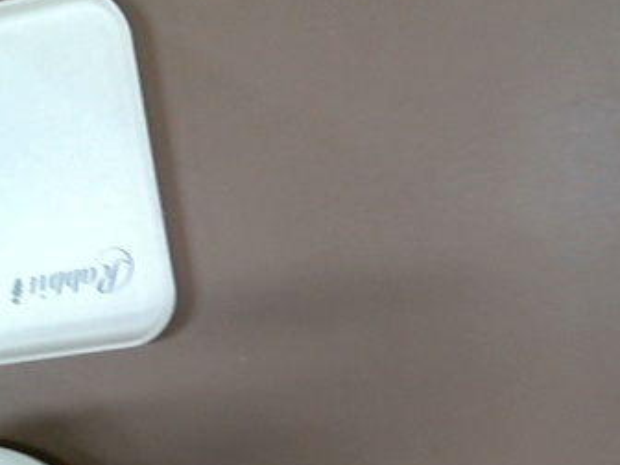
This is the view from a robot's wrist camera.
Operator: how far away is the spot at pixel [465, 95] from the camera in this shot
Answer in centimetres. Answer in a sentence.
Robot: The distance from the camera to the spot at pixel [465, 95] is 41.8 centimeters.
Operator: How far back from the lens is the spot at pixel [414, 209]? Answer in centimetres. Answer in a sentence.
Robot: The camera sees the spot at pixel [414, 209] at a depth of 42.5 centimeters.
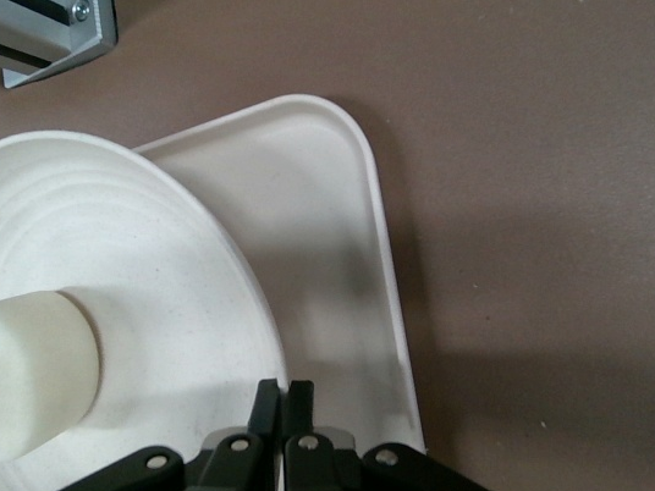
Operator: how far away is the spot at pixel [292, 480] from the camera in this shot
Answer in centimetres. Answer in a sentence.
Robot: The distance from the camera to the spot at pixel [292, 480] is 10.0 centimeters.
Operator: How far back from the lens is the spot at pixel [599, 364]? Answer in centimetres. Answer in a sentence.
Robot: The camera sees the spot at pixel [599, 364] at a depth of 15.1 centimeters.
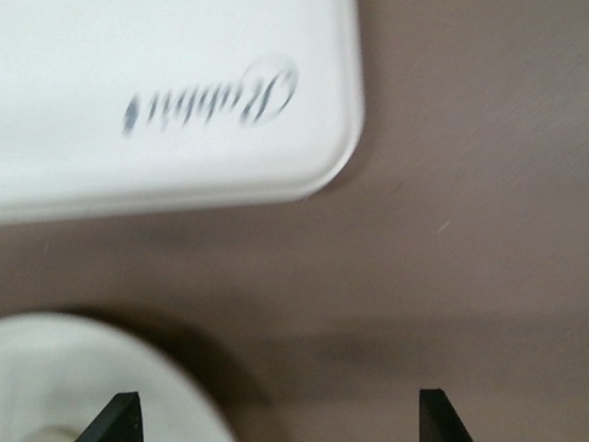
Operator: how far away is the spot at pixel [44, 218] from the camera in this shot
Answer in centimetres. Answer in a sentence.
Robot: The distance from the camera to the spot at pixel [44, 218] is 25.0 centimeters.
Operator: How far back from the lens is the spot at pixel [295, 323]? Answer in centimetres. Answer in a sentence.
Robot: The camera sees the spot at pixel [295, 323] at a depth of 22.6 centimeters.
